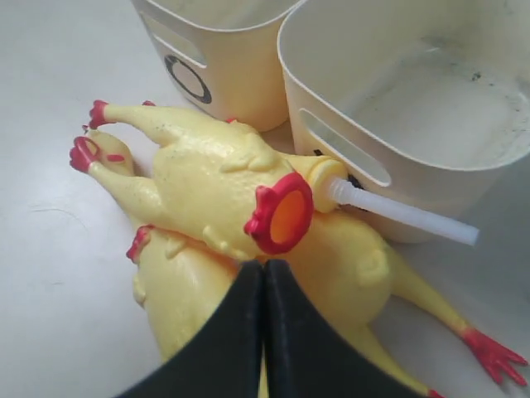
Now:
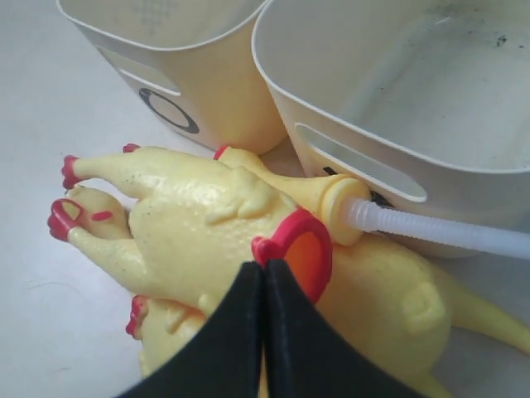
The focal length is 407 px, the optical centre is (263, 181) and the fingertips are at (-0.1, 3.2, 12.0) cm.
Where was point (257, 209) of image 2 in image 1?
[264, 165]
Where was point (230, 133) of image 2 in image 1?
[238, 109]
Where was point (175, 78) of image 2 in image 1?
[206, 53]
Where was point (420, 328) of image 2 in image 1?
[367, 282]
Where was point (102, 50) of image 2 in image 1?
[143, 15]
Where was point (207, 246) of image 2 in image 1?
[218, 188]
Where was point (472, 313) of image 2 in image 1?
[408, 284]
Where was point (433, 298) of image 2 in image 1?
[381, 261]
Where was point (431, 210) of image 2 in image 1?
[392, 193]
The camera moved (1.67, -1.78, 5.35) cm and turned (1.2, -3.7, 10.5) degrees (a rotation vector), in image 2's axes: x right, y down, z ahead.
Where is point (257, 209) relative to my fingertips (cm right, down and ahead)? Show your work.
Same point in image 1: (264, 165)
Lens distortion: small
With the camera's turn undone = (264, 165) rotated by (-1.2, 3.7, -10.5) degrees = (288, 171)
Disparity in y = 171 - 209 = -38 px
Pixels from centre = 171 - 181 = -10 px
Depth = (focal length · move down - pixels from centre · move ahead) / disparity = (407 · (-1.78) - (-10) · 5.35) / (-38) = (-724.46 - (-53.5)) / (-38) = -670.96 / (-38) = 17.7 cm
Right of the camera = (x - centre x) · depth / focal length = (257 - 263) · 17.7 / 407 = -0.3 cm
Down from the camera = (y - centre y) · depth / focal length = (209 - 181) · 17.7 / 407 = 1.2 cm
Offset = (right, down, depth) - fingertips = (-0.3, 1.2, 17.7) - (-0.1, 3.2, 12.0) = (-0.2, -2.0, 5.7) cm
Would the fingertips close on that exact spot? no
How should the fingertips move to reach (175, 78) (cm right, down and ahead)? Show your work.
Same point in image 1: (206, 53)
Lens distortion: small
With the camera's turn undone = (206, 53) rotated by (-1.2, 3.7, -10.5) degrees = (212, 73)
Disparity in x = 212 - 175 = 37 px
Pixels from centre = 212 - 263 = -51 px
Depth = (focal length · move right - pixels from centre · move ahead) / disparity = (407 · 1.67 - (-51) · 5.35) / 37 = (679.69 - (-272.85)) / 37 = 952.54 / 37 = 25.7 cm
Right of the camera = (x - centre x) · depth / focal length = (175 - 263) · 25.7 / 407 = -5.6 cm
Down from the camera = (y - centre y) · depth / focal length = (78 - 181) · 25.7 / 407 = -6.5 cm
Offset = (right, down, depth) - fingertips = (-5.6, -6.5, 25.7) - (-0.1, 3.2, 12.0) = (-5.5, -9.7, 13.7) cm
Would the fingertips close on that exact spot? no
